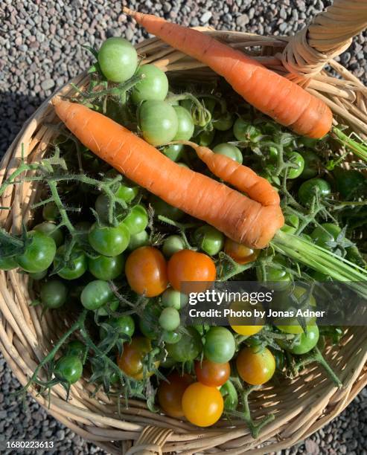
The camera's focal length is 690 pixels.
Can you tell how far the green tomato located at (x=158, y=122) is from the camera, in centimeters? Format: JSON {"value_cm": 38.8}
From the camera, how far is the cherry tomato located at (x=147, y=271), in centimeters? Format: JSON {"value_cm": 39.6}
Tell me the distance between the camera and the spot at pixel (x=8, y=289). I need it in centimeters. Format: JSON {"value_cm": 41.0}
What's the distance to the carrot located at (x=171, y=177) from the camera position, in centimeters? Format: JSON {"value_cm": 41.5}
